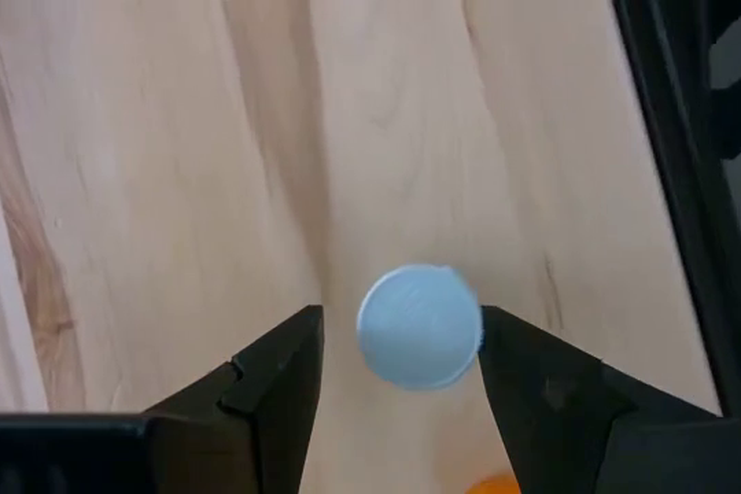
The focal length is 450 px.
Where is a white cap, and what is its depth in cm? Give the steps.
Position in the image: (417, 323)
Opposite edges: (357, 327), (482, 327)
Apparent span = 482 - 357 = 125 px
Physical span ≈ 2.5 cm
Distance = focal length · physical span / apparent span = 450 · 2.5 / 125 = 9.0 cm
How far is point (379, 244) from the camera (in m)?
0.155
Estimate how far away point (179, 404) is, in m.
0.061
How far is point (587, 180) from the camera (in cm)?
15.4
